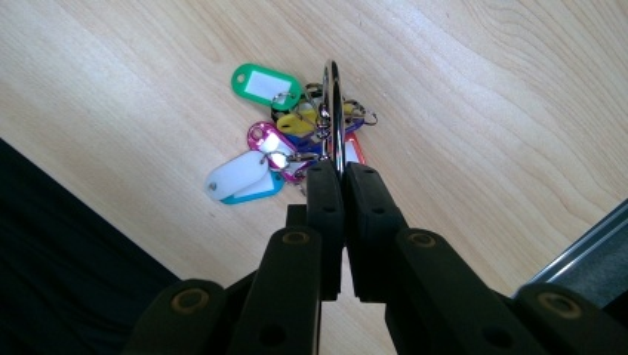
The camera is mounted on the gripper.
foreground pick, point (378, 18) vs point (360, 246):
point (360, 246)
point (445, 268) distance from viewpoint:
6.2 cm
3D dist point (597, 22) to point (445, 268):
24.9 cm
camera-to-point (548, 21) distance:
20.8 cm
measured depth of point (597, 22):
21.0 cm
